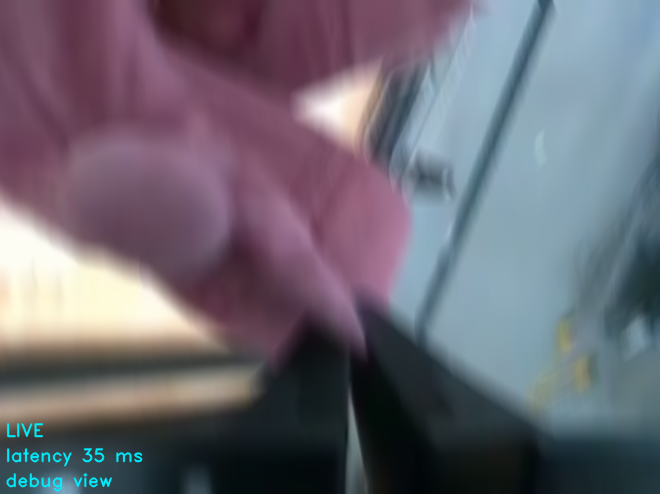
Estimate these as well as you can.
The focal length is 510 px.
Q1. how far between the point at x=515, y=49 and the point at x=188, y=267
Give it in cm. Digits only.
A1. 183.7

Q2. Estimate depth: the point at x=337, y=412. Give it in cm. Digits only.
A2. 6.1

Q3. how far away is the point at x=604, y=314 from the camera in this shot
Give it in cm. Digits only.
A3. 290.2

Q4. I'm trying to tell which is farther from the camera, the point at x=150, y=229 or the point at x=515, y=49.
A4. point at x=515, y=49

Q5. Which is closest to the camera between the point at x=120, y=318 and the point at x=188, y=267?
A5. point at x=188, y=267

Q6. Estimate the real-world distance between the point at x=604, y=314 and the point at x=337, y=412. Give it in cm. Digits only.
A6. 323.1

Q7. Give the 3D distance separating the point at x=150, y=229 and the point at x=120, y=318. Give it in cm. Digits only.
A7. 26.7

